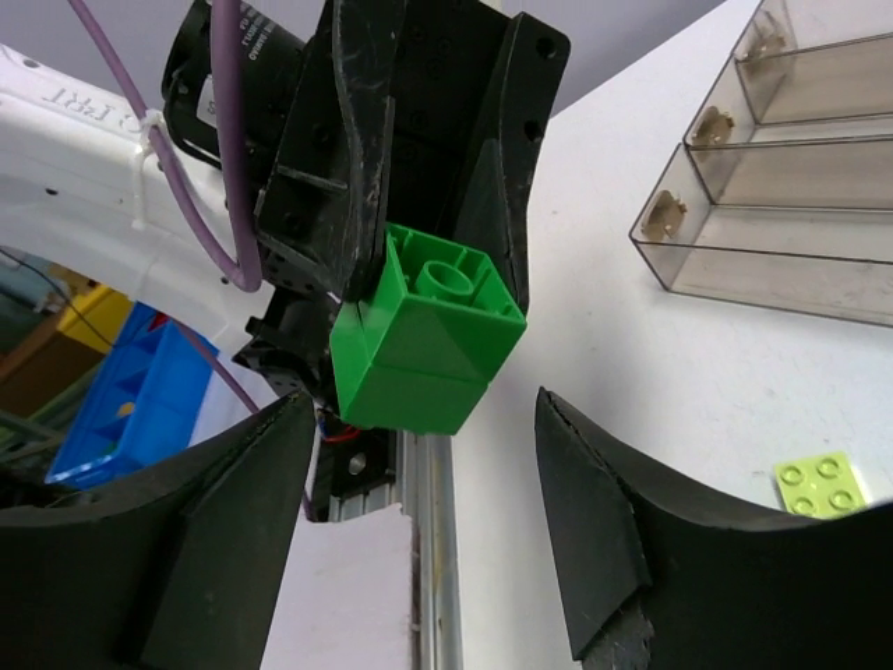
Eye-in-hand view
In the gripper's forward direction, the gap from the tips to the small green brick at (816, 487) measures 1.1 inches.
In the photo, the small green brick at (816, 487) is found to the right of the gripper.
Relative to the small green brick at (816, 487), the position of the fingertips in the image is higher.
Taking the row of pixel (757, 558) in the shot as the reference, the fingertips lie above it.
